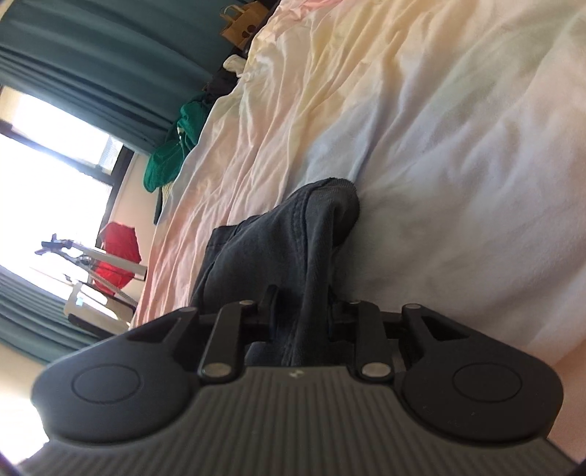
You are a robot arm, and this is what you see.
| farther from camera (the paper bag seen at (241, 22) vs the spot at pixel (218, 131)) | The paper bag seen at (241, 22) |
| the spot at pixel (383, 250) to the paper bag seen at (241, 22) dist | 63.8 in |
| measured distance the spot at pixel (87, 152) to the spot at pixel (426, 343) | 81.0 in |
